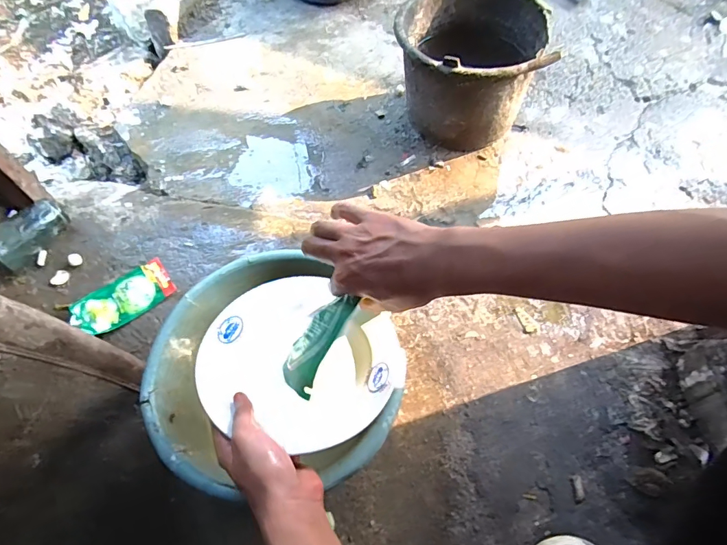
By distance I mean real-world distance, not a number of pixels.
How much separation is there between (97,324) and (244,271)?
334mm

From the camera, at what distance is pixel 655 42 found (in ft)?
3.835

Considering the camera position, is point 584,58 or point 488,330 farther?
point 584,58

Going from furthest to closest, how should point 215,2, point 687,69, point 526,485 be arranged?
1. point 215,2
2. point 687,69
3. point 526,485

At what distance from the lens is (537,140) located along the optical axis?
96.7 centimetres

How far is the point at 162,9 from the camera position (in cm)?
120.5

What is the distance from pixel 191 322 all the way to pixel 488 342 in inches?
17.01

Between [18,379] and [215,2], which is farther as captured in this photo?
[215,2]

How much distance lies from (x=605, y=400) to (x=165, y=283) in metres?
0.716

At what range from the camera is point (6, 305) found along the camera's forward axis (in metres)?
0.430

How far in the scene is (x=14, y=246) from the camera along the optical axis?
0.766 m

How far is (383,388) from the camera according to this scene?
0.437 m

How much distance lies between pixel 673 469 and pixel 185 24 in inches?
59.44

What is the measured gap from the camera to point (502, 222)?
0.855 m

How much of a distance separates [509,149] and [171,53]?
0.960m

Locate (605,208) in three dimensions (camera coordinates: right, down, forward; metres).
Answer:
(0.481, -0.127, 0.865)

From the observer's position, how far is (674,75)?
1082 millimetres

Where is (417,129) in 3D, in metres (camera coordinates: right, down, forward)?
(0.122, -0.327, 0.997)

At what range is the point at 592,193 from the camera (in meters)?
0.882

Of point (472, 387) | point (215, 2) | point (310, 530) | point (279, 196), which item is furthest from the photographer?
point (215, 2)

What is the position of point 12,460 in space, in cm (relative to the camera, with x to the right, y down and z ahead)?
(-49.7, 26.6, 61.6)

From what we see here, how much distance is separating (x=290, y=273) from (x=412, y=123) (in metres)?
0.592

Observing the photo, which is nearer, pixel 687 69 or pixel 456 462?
pixel 456 462
